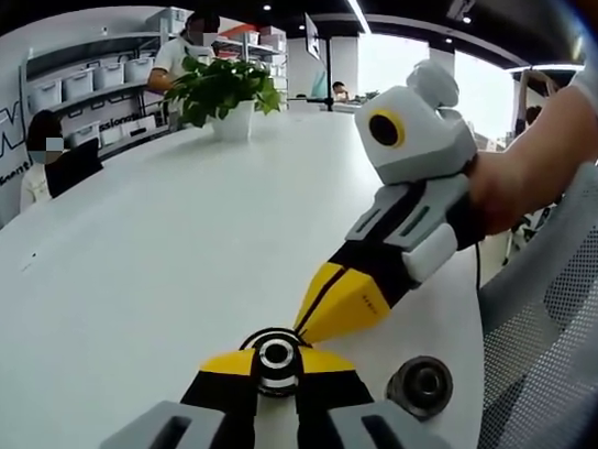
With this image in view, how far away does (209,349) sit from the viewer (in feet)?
0.442

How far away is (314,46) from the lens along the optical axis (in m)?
1.576

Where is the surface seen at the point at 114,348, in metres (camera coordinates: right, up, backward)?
(-0.145, -0.095, -0.120)

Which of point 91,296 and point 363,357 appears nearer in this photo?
point 363,357

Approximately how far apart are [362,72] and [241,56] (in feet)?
9.097

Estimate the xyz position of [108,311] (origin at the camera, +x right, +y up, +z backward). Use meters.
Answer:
(-0.174, -0.076, -0.148)

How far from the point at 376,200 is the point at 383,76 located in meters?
5.461

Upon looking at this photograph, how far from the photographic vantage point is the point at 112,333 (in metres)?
0.130

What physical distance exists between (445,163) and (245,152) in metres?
0.508

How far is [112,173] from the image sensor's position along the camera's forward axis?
20.79 inches

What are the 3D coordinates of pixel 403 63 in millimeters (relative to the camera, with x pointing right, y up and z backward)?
(2313, 3549, -3788)

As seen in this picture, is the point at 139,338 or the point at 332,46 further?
the point at 332,46

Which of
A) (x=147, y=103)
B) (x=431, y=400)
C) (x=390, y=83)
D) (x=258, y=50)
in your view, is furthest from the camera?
(x=390, y=83)

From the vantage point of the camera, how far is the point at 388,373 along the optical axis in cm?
12.1

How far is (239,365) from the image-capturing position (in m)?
0.082

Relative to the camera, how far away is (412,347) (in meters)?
0.136

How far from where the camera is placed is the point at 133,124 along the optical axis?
1.833 m

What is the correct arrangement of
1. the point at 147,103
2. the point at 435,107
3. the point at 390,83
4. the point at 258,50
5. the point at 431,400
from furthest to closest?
the point at 390,83 > the point at 258,50 > the point at 147,103 > the point at 435,107 > the point at 431,400

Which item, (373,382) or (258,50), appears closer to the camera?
(373,382)

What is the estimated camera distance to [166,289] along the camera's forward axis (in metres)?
0.178

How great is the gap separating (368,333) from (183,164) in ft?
1.754

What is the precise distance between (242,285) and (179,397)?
0.106 m

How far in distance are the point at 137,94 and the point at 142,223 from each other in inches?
113.45
